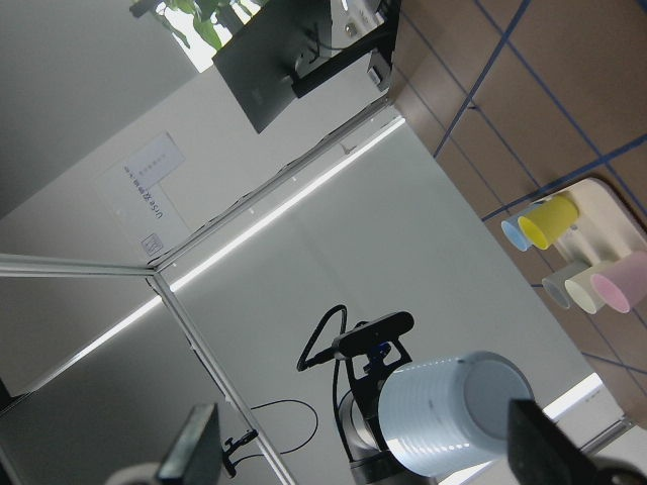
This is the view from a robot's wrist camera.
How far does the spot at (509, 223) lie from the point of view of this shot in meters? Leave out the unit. 0.98
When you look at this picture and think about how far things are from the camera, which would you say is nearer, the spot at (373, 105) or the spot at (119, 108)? spot at (373, 105)
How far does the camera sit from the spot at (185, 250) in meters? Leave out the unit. 1.45
